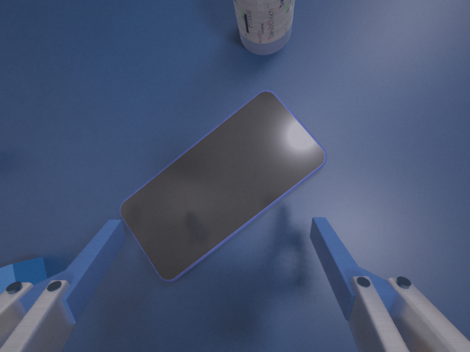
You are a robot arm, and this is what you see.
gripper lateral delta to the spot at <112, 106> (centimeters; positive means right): -10.1
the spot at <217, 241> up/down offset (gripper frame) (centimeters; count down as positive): 4.0
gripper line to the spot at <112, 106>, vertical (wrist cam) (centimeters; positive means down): -4.7
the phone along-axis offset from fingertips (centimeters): 5.9
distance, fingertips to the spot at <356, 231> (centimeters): 10.9
